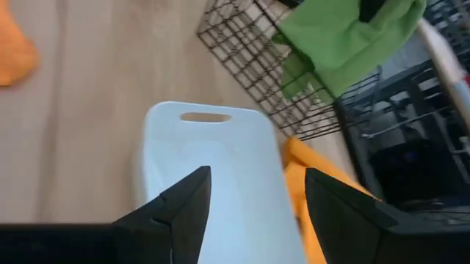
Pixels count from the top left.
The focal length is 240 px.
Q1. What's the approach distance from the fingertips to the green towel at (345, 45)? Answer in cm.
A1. 21.6

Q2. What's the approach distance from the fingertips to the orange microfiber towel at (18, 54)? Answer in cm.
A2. 12.3

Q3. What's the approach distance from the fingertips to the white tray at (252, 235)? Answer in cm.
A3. 12.1

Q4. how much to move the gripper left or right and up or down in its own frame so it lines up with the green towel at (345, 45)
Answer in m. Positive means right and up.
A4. [0.124, 0.055]

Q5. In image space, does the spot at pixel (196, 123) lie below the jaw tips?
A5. no

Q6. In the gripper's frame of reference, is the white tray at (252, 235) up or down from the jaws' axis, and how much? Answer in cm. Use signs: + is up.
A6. -15.4

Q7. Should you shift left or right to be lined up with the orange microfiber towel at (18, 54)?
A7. left

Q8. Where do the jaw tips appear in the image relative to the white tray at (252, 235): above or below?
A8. above

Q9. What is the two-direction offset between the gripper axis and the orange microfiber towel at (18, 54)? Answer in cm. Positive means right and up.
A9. [-20.2, 4.8]

